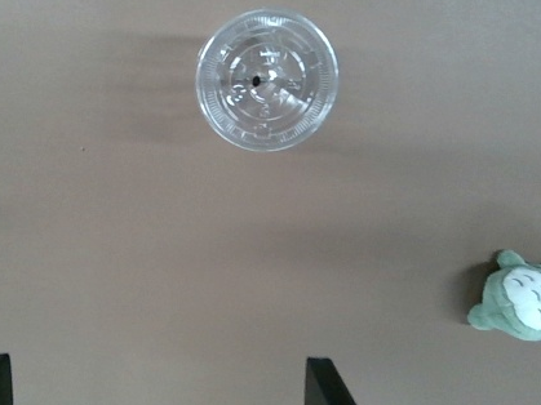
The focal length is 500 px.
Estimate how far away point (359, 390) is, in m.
0.60
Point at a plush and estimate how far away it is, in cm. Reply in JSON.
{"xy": [531, 302], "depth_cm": 49.1}
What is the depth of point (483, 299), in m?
0.54
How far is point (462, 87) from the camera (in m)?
0.49
